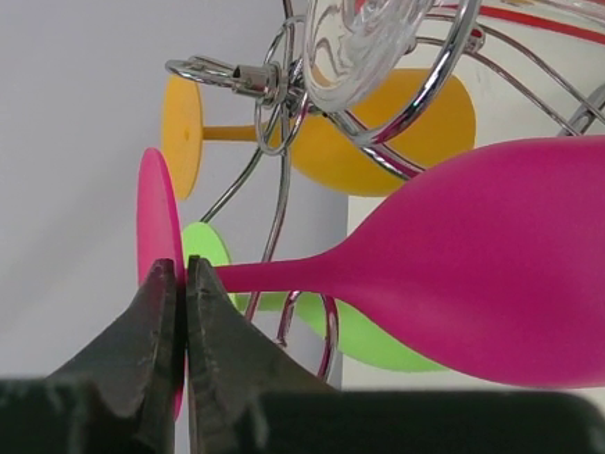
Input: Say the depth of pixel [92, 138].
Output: 0.763 m
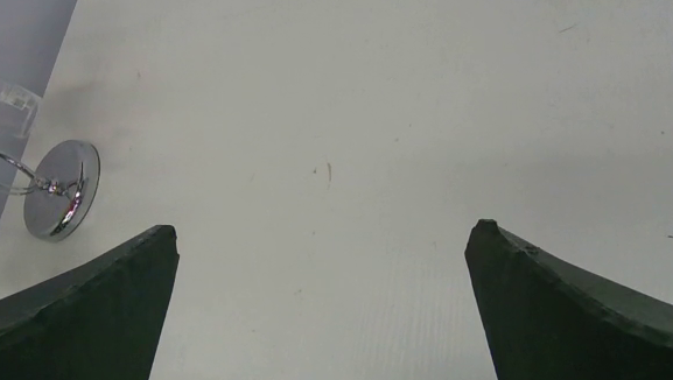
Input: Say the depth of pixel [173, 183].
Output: 0.592 m
